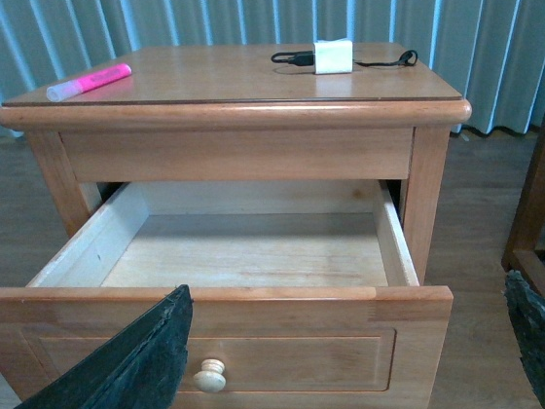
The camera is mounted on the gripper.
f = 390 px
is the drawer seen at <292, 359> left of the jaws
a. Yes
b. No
a. Yes
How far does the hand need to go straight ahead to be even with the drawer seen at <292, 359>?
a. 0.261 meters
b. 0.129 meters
b. 0.129 meters
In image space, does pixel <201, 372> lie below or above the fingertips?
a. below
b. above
a. below
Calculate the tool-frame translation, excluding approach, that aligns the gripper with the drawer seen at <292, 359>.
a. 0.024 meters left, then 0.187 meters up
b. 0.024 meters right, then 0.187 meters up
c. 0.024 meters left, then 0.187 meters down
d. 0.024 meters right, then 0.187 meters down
c. 0.024 meters left, then 0.187 meters down
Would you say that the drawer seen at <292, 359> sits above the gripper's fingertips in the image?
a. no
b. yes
a. no
